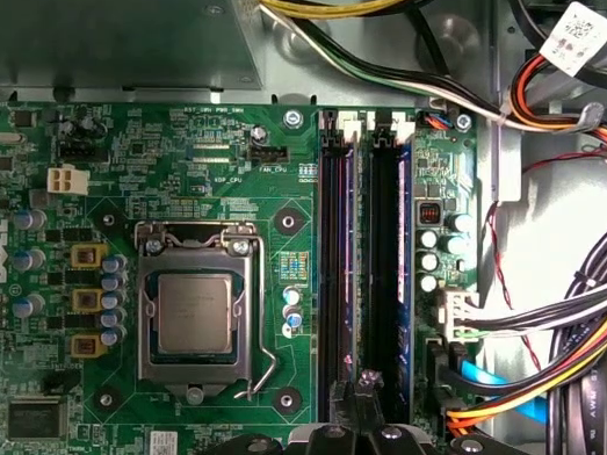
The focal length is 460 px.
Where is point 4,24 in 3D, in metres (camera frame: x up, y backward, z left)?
(0.062, -0.142, 0.091)

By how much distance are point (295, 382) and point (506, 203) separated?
0.124 metres

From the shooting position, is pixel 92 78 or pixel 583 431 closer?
pixel 583 431

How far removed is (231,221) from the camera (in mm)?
194

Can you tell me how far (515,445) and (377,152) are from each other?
0.480 ft

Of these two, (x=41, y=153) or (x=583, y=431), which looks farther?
(x=41, y=153)

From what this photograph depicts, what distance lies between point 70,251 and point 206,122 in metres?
0.078

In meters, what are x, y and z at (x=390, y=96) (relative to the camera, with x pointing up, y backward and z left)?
(0.058, -0.201, -0.039)

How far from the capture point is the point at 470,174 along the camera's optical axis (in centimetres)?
19.4

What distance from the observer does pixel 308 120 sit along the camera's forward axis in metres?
0.195

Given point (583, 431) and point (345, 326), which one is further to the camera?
point (345, 326)

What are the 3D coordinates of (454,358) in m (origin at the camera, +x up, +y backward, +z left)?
(-0.052, -0.180, -0.060)

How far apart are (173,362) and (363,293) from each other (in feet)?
0.273

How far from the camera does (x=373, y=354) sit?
19.1cm

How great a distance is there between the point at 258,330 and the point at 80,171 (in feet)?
0.320

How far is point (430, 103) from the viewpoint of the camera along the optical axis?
0.192 metres

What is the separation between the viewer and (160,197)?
196mm

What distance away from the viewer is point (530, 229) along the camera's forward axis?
0.682ft

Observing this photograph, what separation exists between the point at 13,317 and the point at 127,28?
5.17 inches

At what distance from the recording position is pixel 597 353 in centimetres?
14.0

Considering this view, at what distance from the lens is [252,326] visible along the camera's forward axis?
0.631 feet
